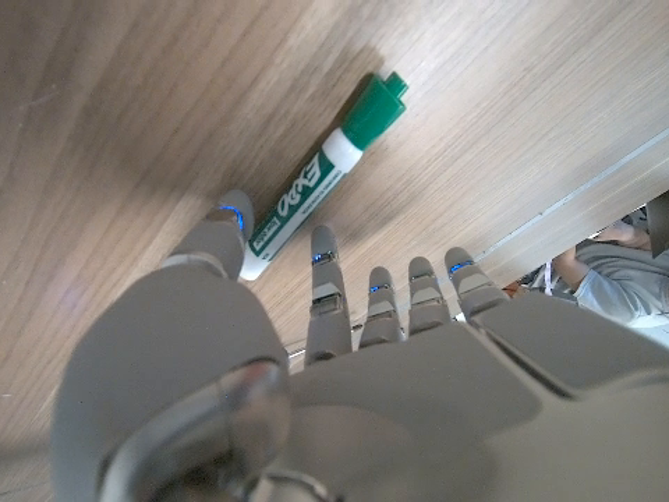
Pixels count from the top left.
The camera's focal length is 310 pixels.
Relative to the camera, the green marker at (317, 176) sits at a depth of one hundred forty-four millimetres.
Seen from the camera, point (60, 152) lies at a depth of ninety-eight millimetres.
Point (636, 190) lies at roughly four hundred fifty-three millimetres from the camera.
